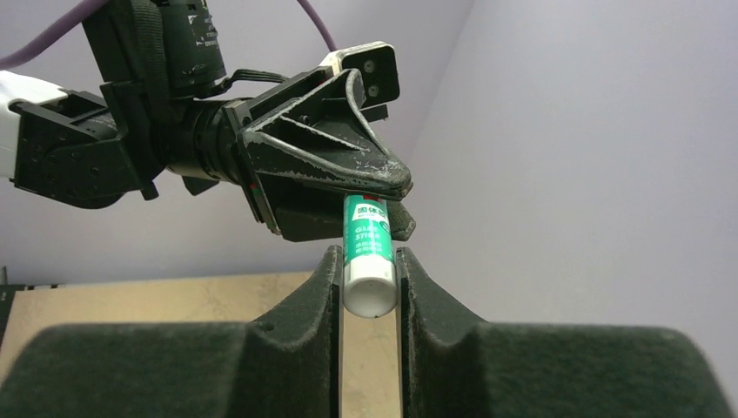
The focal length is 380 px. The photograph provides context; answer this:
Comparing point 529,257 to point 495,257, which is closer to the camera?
point 529,257

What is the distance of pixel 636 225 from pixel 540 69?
30.3 centimetres

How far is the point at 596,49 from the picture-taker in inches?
22.22

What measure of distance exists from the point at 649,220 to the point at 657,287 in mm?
90

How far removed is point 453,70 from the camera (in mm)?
813

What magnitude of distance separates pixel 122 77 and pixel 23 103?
0.238ft

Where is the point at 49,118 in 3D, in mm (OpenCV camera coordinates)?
(-199, -58, 227)

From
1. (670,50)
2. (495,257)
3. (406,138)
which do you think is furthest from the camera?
(406,138)

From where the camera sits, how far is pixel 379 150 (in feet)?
0.594

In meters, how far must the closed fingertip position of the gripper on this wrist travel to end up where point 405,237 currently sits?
0.037

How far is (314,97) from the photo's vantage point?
214 millimetres

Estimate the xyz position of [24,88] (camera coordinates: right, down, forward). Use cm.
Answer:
(-23.3, -8.3, 24.8)

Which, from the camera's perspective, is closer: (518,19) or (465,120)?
(518,19)

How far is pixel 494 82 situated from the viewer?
72.4cm

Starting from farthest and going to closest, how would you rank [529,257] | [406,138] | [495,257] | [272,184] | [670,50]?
[406,138]
[495,257]
[529,257]
[670,50]
[272,184]

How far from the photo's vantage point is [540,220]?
2.107 ft

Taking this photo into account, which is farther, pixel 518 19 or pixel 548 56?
pixel 518 19

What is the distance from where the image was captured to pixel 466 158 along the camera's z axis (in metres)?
0.780

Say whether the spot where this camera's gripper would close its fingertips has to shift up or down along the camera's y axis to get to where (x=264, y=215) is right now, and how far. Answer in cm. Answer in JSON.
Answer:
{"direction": "up", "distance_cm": 2.5}

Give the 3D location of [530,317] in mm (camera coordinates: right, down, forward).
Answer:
(268, 179, 653)

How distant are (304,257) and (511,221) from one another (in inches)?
19.51

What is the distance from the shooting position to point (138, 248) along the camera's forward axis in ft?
2.339

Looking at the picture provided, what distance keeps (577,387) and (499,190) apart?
0.718 m

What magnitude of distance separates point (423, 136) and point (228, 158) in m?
0.707

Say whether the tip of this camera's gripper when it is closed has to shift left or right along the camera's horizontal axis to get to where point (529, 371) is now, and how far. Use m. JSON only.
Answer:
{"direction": "right", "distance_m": 0.016}

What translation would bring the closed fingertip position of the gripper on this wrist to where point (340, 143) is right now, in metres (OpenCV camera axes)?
(-0.016, -0.061, 0.038)

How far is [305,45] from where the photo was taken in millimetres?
667
